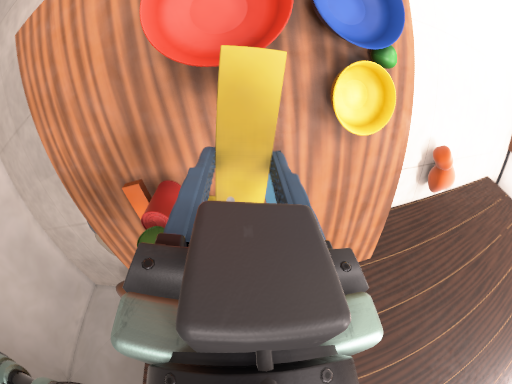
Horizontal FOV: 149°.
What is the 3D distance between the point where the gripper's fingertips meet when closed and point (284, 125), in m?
0.164

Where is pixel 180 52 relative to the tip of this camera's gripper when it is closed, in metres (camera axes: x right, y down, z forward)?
(-0.084, -0.146, 0.026)

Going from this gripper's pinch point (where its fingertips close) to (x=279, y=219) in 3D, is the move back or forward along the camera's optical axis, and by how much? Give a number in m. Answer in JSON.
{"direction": "back", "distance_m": 0.119}

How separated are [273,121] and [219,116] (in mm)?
40

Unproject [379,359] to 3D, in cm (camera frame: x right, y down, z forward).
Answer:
(69.3, 94.0, 66.1)

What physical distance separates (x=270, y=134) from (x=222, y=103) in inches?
1.68

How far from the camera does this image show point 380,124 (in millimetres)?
261

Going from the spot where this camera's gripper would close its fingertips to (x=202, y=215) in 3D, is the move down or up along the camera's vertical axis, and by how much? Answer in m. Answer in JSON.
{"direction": "down", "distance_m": 0.035}

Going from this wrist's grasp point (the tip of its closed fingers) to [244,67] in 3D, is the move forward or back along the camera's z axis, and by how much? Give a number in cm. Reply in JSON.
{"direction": "back", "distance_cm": 5.1}

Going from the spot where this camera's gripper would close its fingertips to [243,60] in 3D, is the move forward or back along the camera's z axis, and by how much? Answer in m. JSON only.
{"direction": "back", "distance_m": 0.054}

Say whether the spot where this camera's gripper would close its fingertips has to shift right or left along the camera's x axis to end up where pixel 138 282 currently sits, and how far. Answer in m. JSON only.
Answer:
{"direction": "left", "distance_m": 0.024}

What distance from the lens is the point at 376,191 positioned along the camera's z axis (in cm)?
39.4

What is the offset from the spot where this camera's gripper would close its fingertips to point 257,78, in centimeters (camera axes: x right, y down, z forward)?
(1.2, -4.8, -4.6)

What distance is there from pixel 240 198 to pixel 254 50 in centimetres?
12.3

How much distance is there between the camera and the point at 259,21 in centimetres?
19.1

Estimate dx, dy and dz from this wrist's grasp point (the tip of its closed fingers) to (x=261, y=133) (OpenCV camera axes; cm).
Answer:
(1.5, -1.5, -2.2)

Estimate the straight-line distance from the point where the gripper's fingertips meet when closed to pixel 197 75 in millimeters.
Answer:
175

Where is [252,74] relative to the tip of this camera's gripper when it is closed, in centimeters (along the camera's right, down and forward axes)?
(0.9, -5.0, -4.8)

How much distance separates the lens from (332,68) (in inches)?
9.65

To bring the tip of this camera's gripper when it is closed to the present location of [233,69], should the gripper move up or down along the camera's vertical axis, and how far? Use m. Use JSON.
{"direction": "up", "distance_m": 0.053}
